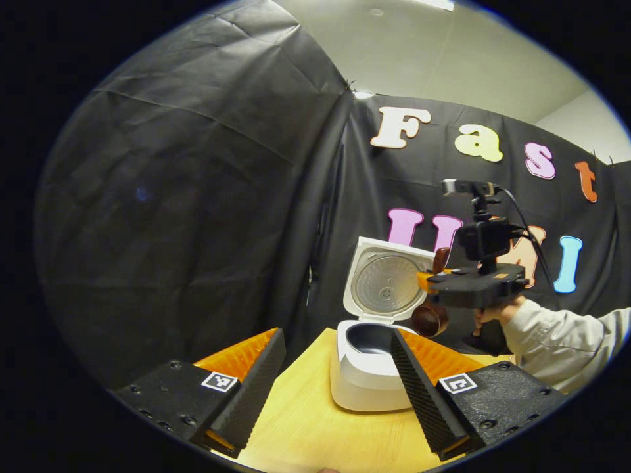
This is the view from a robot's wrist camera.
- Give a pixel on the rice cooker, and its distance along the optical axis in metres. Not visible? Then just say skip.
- <367, 368>, 0.29m
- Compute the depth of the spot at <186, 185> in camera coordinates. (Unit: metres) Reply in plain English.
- The spot at <186, 185> sits about 0.33m away.
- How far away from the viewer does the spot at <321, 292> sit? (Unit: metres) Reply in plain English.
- It's 0.88m away.
